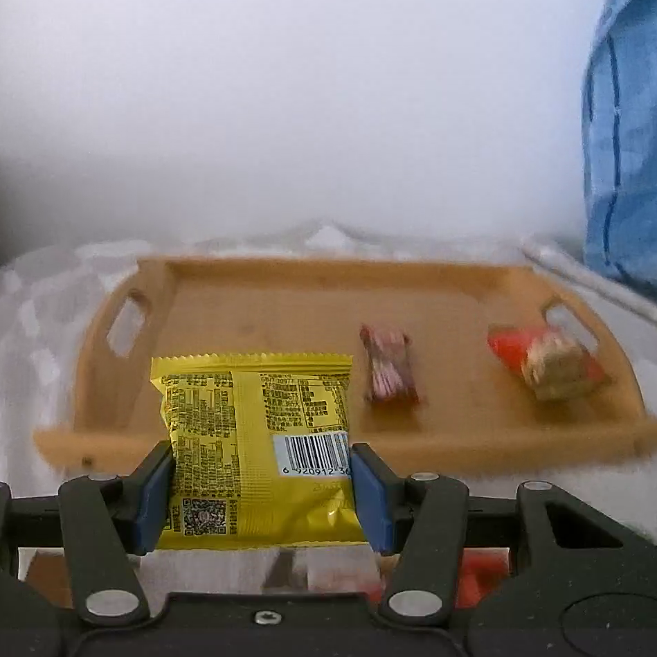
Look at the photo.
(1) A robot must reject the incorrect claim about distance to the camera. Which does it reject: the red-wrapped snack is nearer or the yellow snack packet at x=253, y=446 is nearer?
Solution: the red-wrapped snack is nearer
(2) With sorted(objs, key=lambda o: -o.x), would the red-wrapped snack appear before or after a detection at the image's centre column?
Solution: before
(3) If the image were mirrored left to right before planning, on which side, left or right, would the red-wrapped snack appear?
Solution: left
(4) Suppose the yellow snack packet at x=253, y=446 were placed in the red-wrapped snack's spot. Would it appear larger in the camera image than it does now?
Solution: no
